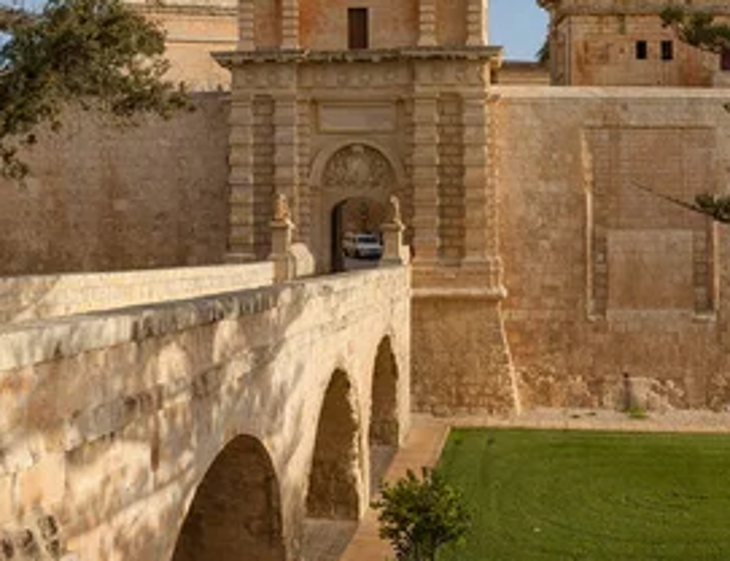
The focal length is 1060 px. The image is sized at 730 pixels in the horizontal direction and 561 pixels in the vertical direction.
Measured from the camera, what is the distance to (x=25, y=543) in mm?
4707

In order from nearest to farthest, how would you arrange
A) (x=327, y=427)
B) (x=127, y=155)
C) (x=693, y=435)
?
(x=327, y=427), (x=693, y=435), (x=127, y=155)

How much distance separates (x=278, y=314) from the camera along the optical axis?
28.5ft

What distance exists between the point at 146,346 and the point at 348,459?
7.81 m

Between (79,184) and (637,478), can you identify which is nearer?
(637,478)

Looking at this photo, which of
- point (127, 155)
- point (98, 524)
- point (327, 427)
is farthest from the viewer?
point (127, 155)

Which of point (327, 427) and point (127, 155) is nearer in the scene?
point (327, 427)

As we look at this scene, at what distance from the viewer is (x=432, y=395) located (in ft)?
65.6

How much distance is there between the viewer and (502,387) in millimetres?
19766

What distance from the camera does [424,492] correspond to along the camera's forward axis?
991cm

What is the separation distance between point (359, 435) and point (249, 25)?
977cm

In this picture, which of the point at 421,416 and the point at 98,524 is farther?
the point at 421,416

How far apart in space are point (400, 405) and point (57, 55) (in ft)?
25.4

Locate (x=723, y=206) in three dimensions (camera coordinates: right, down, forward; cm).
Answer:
(263, -54, 751)

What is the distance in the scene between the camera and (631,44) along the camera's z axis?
971 inches

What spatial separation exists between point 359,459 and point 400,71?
8663 mm

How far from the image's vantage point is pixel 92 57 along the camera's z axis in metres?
14.3

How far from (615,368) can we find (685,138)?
15.5ft

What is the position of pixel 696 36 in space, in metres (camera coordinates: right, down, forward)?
(2.40, -1.76, 7.33)

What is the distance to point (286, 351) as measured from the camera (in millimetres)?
9065

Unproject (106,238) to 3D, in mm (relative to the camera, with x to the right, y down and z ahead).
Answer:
(-5247, -913, 22392)

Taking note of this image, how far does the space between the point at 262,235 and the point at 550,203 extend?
5616 mm

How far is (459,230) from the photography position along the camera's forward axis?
64.5 ft
